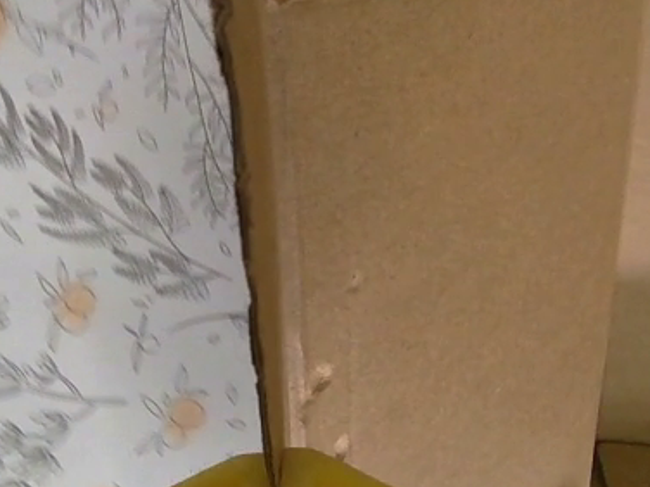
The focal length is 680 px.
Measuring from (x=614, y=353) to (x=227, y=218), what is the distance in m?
0.165

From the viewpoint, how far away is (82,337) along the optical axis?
9.25 inches

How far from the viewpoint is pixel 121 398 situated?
241mm

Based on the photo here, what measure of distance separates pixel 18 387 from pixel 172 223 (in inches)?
3.17

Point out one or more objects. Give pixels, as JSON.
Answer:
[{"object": "upright box wall", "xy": [434, 223]}]

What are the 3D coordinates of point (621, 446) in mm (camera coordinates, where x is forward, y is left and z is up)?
(290, -123, -85)

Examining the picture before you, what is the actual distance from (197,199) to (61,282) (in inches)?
2.22

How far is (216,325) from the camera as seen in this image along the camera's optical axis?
0.246 m

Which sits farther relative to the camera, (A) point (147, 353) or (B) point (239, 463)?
(A) point (147, 353)

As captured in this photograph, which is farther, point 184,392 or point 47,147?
point 184,392

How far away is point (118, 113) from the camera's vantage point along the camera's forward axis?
8.98 inches

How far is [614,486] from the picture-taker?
0.274 metres

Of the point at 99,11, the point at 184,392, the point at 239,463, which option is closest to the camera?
the point at 239,463

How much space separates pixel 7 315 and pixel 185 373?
6.7 centimetres

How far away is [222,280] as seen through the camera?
24.5 centimetres

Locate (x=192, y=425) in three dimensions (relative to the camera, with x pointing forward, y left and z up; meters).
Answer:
(0.249, 0.050, -0.068)

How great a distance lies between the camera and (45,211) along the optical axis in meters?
0.226

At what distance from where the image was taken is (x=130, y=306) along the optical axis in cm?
23.8
